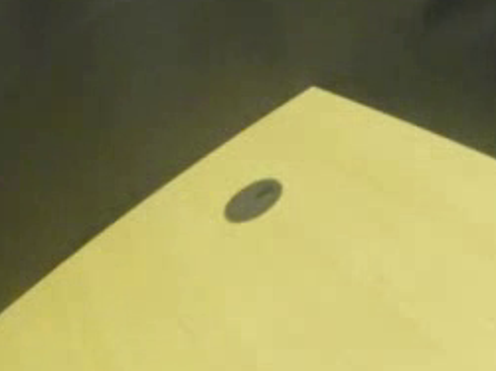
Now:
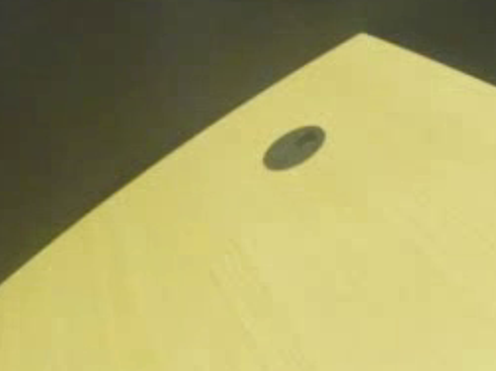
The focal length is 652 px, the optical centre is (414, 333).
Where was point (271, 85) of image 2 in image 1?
[228, 140]
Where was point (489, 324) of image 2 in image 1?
[445, 359]
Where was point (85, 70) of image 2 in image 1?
[51, 126]
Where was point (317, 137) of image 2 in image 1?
[274, 189]
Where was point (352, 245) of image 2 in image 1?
[314, 291]
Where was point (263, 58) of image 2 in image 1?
[219, 112]
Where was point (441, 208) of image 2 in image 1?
[395, 253]
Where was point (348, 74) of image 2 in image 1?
[301, 127]
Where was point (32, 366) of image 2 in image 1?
out of view
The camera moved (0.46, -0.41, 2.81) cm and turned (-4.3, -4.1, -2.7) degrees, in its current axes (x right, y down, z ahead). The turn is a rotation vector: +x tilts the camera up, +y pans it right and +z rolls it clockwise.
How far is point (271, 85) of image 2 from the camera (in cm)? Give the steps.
In image 1: (228, 140)
Lens distortion: too large to triangulate
Depth by eye ≈ 62.0 cm
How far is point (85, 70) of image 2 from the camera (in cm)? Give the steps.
In image 1: (51, 126)
Lens distortion: too large to triangulate
Depth by eye ≈ 50.1 cm
